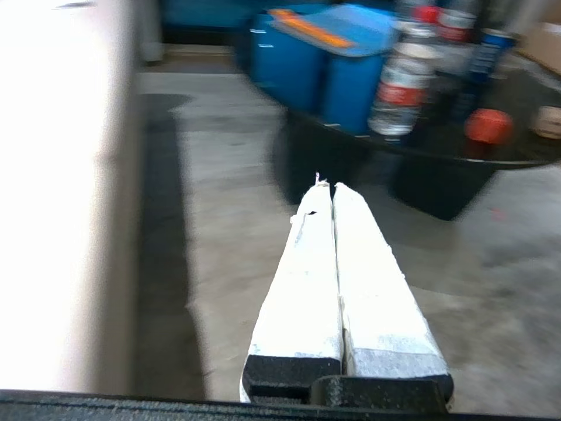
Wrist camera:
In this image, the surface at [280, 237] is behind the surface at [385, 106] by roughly 15.9 inches.
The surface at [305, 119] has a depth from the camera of 29.0 inches.
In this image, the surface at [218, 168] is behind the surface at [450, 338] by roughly 16.1 inches.
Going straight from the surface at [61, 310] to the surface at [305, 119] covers 20.8 inches.
